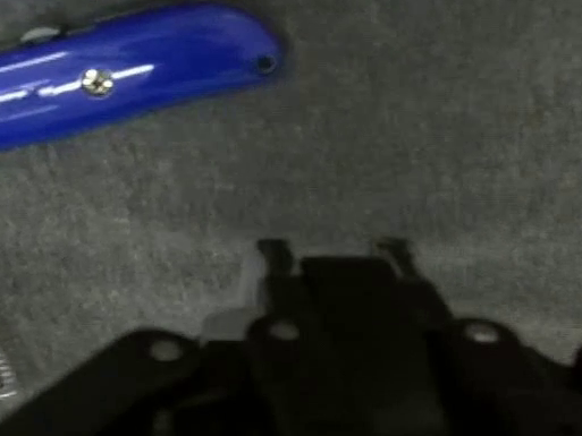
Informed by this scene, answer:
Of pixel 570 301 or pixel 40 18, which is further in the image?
pixel 570 301

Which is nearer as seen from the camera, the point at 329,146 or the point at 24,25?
the point at 24,25

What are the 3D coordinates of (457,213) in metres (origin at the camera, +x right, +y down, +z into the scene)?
(0.059, -0.002, 0.308)

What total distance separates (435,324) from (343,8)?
15.5cm

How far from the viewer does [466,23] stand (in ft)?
0.900

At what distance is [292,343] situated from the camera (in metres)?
0.123

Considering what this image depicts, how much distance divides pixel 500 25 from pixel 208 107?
97 millimetres

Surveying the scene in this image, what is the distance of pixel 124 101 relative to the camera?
0.259 metres

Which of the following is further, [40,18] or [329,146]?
[329,146]

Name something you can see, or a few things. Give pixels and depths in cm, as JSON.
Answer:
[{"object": "glossy blue utility knife", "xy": [65, 79], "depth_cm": 25.2}]

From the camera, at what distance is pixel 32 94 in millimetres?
253

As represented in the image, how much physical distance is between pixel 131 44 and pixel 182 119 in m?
0.036

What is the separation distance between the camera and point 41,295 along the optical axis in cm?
30.5

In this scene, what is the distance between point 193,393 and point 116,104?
0.163 metres

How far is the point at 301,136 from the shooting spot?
28.6 centimetres

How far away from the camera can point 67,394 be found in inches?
4.19

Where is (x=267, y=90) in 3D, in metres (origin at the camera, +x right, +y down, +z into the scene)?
(-0.008, -0.043, 0.277)

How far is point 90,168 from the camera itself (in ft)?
0.928
